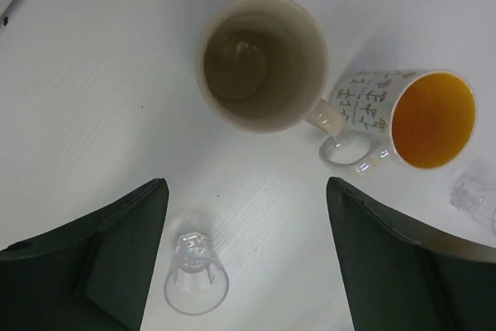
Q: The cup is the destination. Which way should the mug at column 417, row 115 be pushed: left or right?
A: left
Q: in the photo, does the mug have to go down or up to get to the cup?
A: up
